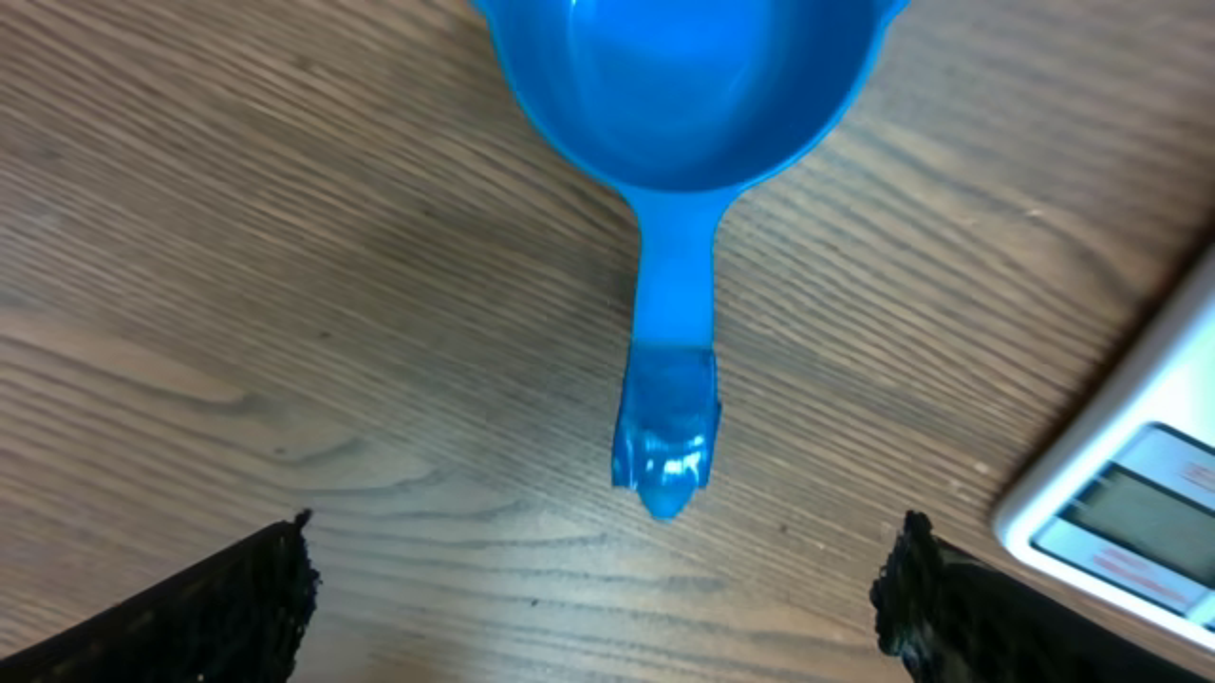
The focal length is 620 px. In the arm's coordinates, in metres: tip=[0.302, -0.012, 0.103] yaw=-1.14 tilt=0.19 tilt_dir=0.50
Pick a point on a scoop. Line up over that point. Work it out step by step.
Scoop: at (680, 92)
Going straight down, the gripper lands at: (611, 354)
Gap right in the image: about 0.020 m
Gap up in the image: about 0.081 m
Image right, in the arm's axes = (cos(yaw), sin(yaw)) = (cos(-1.14), sin(-1.14)) = (0.418, -0.909)
Image up, in the arm's axes = (-sin(yaw), cos(yaw)) = (0.909, 0.418)
Move = gap right * image right + gap up * image up = 0.020 * (0.418, -0.909) + 0.081 * (0.909, 0.418) = (0.082, 0.016) m
New position = tip + move = (0.302, -0.012) + (0.082, 0.016) = (0.384, 0.004) m
Distance to move = sqrt(0.082^2 + 0.016^2) = 0.084 m
Lined up already (within 0.02 m)? 0.084 >= 0.02, so no
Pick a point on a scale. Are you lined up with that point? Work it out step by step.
Scale: at (1107, 513)
Going straight down, the gripper lands at: (611, 354)
Gap right in the image: about 0.162 m
Gap up in the image: about -0.046 m
Image right, in the arm's axes = (cos(yaw), sin(yaw)) = (cos(-1.14), sin(-1.14)) = (0.418, -0.909)
Image up, in the arm's axes = (-sin(yaw), cos(yaw)) = (0.909, 0.418)
Move = gap right * image right + gap up * image up = 0.162 * (0.418, -0.909) + (-0.046) * (0.909, 0.418) = (0.026, -0.166) m
New position = tip + move = (0.302, -0.012) + (0.026, -0.166) = (0.328, -0.178) m
Distance to move = sqrt(0.026^2 + (-0.166)^2) = 0.168 m
Lined up (within 0.02 m)? 0.168 >= 0.02, so no
